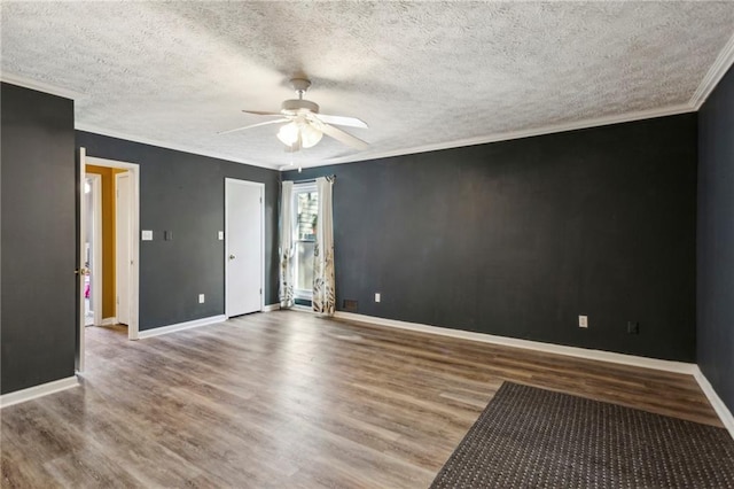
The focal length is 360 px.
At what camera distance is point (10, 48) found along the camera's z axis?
236 cm

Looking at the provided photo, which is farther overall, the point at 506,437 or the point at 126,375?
the point at 126,375

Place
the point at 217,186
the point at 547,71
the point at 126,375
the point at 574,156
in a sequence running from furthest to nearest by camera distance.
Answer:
the point at 217,186
the point at 574,156
the point at 126,375
the point at 547,71

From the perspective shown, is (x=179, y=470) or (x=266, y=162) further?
(x=266, y=162)

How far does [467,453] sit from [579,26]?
2.56 metres

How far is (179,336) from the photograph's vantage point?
4.63 meters

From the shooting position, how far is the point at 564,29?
6.92 feet

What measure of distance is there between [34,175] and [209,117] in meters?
1.52

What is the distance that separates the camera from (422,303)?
4.97m

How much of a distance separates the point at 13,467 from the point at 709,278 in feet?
16.2

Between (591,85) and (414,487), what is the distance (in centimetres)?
313

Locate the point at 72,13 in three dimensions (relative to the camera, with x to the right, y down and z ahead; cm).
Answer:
(-159, -125, 197)

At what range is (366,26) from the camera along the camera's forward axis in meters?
2.08

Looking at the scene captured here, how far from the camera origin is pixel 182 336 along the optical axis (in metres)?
4.63

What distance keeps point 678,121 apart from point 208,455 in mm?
4752

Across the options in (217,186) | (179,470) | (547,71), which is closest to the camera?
(179,470)

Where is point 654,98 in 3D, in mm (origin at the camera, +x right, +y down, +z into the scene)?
(2516, -1280, 3180)

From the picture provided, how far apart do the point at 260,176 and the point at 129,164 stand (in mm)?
2023

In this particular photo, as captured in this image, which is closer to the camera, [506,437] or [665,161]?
[506,437]

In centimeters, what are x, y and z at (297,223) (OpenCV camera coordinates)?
(-122, -37, 637)

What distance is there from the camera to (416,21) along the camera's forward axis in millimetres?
2020

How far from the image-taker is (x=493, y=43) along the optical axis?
7.39ft

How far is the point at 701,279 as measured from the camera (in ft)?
10.5
